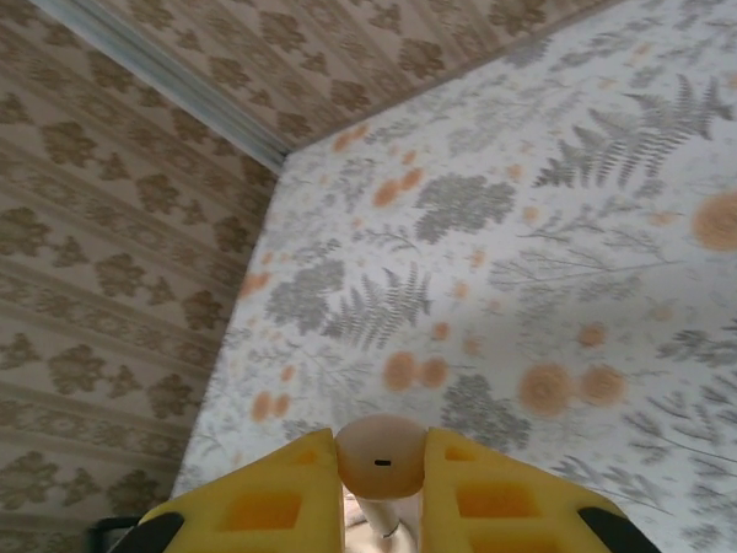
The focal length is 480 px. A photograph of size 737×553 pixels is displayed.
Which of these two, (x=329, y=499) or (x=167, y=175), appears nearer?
(x=329, y=499)

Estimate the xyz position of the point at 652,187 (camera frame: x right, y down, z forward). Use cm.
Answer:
(22.2, -7.0, 36.9)

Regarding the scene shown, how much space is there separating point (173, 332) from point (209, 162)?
29.3 cm

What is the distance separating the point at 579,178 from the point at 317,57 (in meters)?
0.440

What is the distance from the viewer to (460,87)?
1.953 ft

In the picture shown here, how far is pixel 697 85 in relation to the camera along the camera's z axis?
38.0 cm

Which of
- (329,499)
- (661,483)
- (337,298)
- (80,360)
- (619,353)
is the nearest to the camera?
(329,499)

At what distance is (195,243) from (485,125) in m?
0.501

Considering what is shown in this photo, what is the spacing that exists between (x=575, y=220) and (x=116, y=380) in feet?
2.082

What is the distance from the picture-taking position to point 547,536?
2.29 inches

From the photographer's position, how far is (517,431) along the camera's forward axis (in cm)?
36.1

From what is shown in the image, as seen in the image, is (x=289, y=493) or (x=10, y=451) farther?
(x=10, y=451)

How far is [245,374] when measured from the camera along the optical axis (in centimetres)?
64.9

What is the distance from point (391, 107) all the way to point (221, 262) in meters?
0.381

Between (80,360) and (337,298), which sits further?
(80,360)

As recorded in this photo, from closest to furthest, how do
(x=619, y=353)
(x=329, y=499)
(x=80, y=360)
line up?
(x=329, y=499) → (x=619, y=353) → (x=80, y=360)

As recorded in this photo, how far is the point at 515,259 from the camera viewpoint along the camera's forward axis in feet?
1.406

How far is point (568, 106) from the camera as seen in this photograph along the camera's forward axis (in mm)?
463

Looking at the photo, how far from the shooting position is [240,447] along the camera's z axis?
58.8 cm

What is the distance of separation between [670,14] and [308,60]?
0.458 metres

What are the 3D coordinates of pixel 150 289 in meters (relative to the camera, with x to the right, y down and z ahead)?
(-0.332, 0.020, 0.730)

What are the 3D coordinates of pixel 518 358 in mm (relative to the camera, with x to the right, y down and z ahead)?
(122, 66, 386)

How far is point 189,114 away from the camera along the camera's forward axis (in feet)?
2.641
